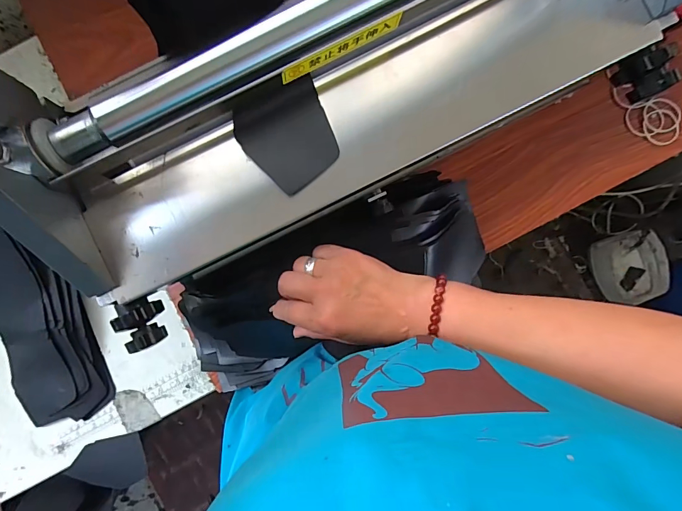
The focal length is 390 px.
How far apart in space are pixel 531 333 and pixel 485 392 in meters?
0.101

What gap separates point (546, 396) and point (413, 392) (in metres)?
0.067

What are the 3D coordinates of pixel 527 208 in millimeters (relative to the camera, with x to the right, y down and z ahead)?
(242, -62, 538)

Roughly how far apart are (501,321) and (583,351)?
0.170 ft

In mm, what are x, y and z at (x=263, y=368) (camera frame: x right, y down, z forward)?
(-96, 139, 465)

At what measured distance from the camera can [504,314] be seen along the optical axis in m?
0.306

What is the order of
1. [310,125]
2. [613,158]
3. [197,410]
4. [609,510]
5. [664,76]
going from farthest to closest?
[197,410] → [613,158] → [664,76] → [310,125] → [609,510]

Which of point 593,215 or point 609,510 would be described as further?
point 593,215

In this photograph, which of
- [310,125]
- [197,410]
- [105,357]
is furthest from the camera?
[197,410]

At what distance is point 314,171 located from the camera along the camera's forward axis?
316mm

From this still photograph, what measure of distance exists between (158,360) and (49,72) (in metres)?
0.419

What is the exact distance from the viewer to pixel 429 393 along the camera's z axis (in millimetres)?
212

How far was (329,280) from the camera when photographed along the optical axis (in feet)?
1.073

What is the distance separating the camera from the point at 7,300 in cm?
45.1

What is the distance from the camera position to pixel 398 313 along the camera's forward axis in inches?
12.95

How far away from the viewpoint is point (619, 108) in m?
0.541

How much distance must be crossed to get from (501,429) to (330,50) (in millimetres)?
271

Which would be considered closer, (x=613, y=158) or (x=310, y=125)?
(x=310, y=125)

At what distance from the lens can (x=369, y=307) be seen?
326 millimetres

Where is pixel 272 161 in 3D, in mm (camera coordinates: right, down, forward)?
(-57, -77, 311)

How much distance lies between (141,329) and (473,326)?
283 millimetres

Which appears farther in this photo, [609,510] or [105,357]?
[105,357]

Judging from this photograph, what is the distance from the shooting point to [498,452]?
15.7 centimetres
